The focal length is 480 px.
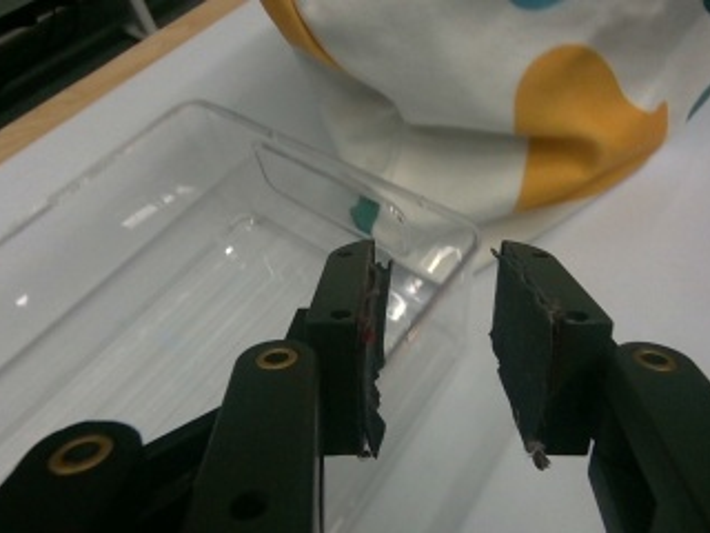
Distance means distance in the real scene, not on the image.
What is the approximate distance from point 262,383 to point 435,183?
6.39 inches

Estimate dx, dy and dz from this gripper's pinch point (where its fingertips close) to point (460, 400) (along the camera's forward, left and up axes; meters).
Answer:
(0.094, -0.027, -0.052)

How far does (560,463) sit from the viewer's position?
0.184 meters

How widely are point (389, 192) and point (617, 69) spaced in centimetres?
11.0

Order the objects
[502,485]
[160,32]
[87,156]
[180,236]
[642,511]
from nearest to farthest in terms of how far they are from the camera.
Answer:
[642,511] → [502,485] → [180,236] → [87,156] → [160,32]

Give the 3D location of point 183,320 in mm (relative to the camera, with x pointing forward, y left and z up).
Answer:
(252, 87, -28)

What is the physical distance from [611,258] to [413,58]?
0.469ft

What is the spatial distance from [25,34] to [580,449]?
7.575ft

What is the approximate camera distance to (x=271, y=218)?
285 millimetres

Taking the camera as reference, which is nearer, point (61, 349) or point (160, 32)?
point (61, 349)

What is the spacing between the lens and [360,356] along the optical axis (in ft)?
0.258

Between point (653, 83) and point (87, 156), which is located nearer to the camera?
point (653, 83)

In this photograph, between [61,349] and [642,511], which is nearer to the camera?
[642,511]

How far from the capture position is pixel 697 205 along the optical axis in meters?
0.244

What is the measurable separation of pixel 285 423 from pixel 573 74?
0.182 metres

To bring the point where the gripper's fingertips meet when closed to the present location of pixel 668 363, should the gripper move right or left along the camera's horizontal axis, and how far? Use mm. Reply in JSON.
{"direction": "right", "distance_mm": 28}

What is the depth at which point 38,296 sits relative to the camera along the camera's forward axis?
27.6 cm

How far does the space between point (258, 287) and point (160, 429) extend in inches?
3.17

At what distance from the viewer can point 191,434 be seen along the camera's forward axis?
0.069 meters

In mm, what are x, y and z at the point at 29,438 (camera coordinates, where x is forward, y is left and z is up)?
(227, 146, -78)

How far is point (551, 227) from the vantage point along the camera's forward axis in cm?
24.8

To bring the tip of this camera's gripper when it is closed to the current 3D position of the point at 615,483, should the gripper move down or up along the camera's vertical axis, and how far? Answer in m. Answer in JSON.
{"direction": "down", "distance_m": 0.025}

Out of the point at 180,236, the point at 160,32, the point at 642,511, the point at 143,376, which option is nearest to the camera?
the point at 642,511

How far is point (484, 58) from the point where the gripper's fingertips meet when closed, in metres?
0.107

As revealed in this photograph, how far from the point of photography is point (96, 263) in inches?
11.20

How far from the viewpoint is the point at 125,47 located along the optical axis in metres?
1.688

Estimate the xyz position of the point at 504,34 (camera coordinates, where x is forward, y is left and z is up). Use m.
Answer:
(0.171, -0.055, 0.085)
